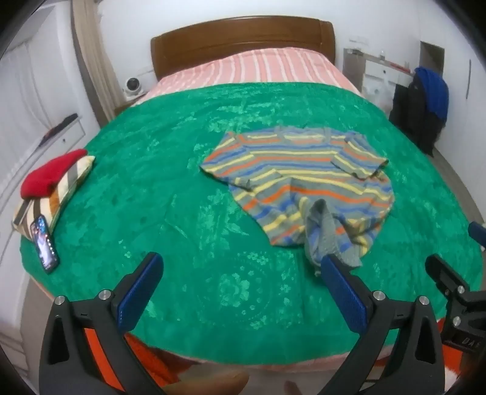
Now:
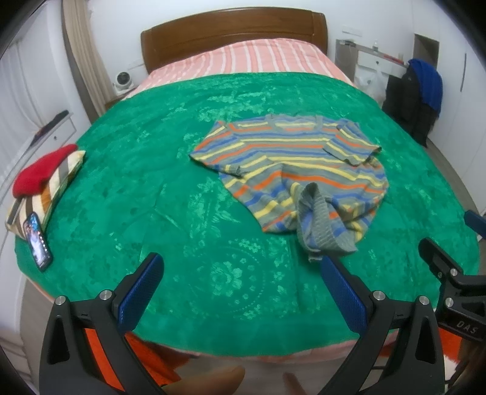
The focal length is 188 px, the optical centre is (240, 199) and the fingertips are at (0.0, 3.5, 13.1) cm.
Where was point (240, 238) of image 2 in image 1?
[249, 251]
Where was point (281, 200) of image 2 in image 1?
[289, 214]
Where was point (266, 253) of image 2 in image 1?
[274, 266]
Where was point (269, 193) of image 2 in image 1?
[278, 207]
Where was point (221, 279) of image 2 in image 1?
[229, 290]
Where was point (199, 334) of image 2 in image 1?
[205, 342]
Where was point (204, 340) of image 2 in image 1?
[209, 348]
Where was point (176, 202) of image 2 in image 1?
[186, 213]
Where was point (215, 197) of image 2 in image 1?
[225, 209]
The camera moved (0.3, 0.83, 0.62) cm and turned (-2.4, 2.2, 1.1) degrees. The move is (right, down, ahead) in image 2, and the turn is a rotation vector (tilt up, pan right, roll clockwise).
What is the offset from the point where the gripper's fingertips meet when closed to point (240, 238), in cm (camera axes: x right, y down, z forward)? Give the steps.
In image 1: (249, 251)
Lens distortion: small
Corrected for the turn = (249, 251) rotated by (2.4, -2.2, -1.1) degrees = (243, 242)
Shift in y = 242 − 238 = 4 px, too small to triangulate
Estimated depth ≈ 26.4 cm
Right of the camera = (x − centre x) × depth ÷ focal length = (240 − 240) × 26.4 ÷ 188 = 0.0 cm
Down from the camera = (y − centre y) × depth ÷ focal length = (238 − 199) × 26.4 ÷ 188 = 5.5 cm
Offset = (right, down, depth) − fingertips = (0.0, 5.5, 26.4) − (0.0, 3.5, 13.1) = (0.0, 2.0, 13.3) cm
Between the fingers? no
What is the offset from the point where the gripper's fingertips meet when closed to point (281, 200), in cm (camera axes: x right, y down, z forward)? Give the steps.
In image 1: (289, 214)
Lens distortion: small
Corrected for the turn = (289, 214) rotated by (2.4, -2.2, -1.1) degrees = (281, 205)
Shift in y = 205 − 200 = 5 px, too small to triangulate
Estimated depth ≈ 27.5 cm
Right of the camera = (x − centre x) × depth ÷ focal length = (281 − 240) × 27.5 ÷ 188 = 6.0 cm
Down from the camera = (y − centre y) × depth ÷ focal length = (200 − 199) × 27.5 ÷ 188 = 0.1 cm
Offset = (right, down, depth) − fingertips = (6.0, 0.1, 27.5) − (0.0, 3.5, 13.1) = (6.0, -3.4, 14.4) cm
Between the fingers? no
